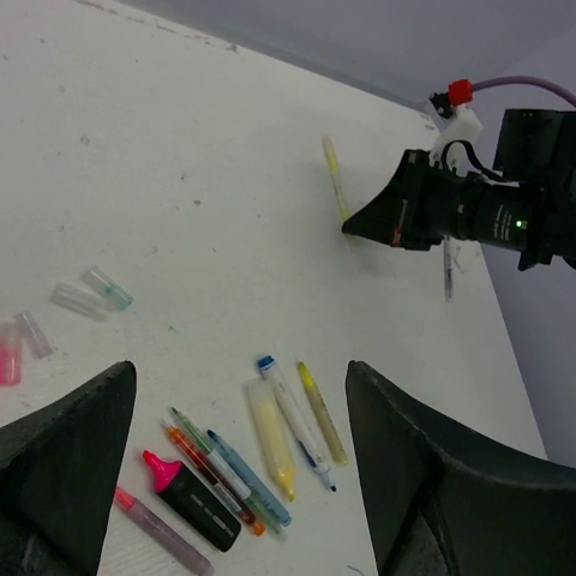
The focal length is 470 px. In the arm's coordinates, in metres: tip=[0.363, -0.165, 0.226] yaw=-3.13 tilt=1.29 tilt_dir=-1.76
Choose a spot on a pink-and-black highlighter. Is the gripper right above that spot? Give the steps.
Pink-and-black highlighter: at (187, 498)
Going straight down, the gripper lands at: (68, 427)
Offset right in the picture ≈ 0.084 m
Offset up in the picture ≈ -0.044 m
Picture right, in the arm's axes = (cos(yaw), sin(yaw)) = (cos(-3.13), sin(-3.13)) = (-1.000, -0.012)
Picture up, in the arm's axes = (-sin(yaw), cos(yaw)) = (0.012, -1.000)
Move = offset right × picture right + offset up × picture up = 0.084 × (-1.000, -0.012) + (-0.044) × (0.012, -1.000) = (-0.085, 0.043) m
Target = tip + move = (0.363, -0.165) + (-0.085, 0.043) = (0.278, -0.122) m
Length of the move = √((-0.085)² + 0.043²) = 0.095 m
Lined up (within 0.02 m)? 0.095 ≥ 0.02, so no
